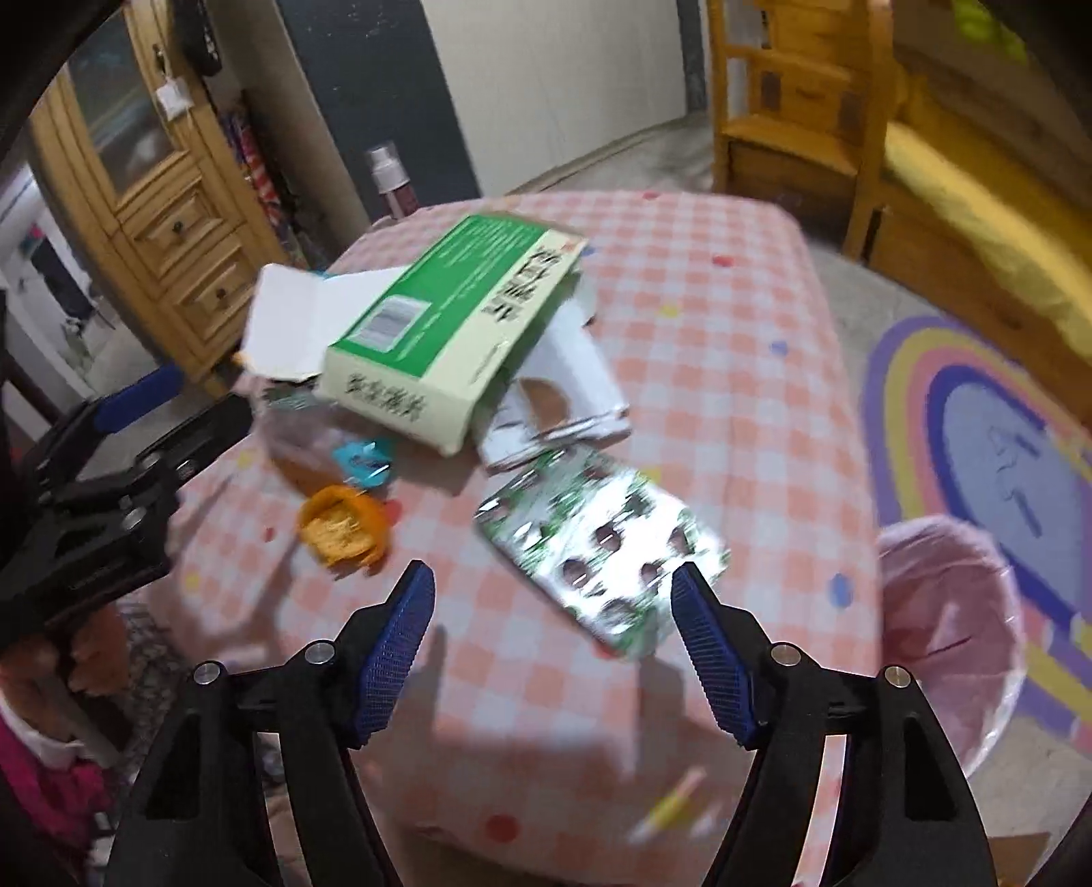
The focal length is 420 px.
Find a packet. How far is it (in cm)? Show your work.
Pixel: (581, 522)
Edge pixels: (551, 595), (652, 483)
Span in the image = √((652 − 551)² + (595 − 483)²) = 151 px
True span ≈ 5.8 cm
Depth = focal length × true span ÷ span in the image = 420 × 5.8 ÷ 151 = 16.1 cm
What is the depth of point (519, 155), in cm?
113.8
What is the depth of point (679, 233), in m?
0.276
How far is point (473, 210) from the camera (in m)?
0.359
